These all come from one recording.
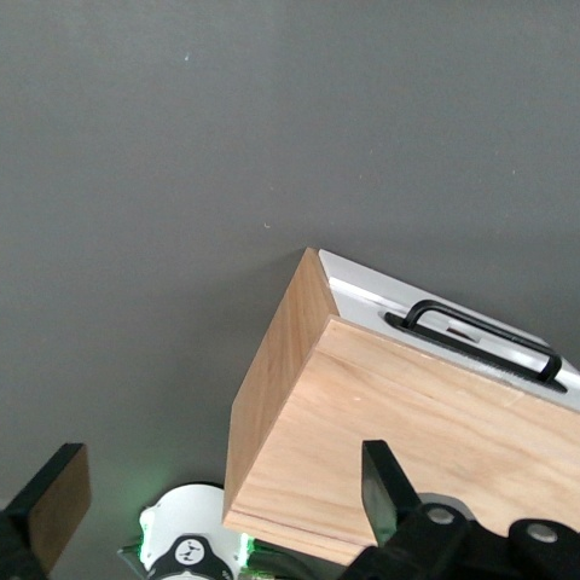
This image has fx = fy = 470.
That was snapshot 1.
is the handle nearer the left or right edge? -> right
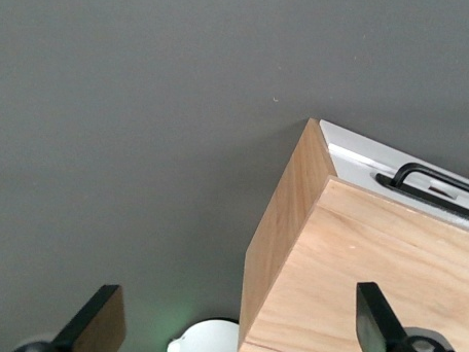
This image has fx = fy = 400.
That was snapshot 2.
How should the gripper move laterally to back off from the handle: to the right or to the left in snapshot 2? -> left
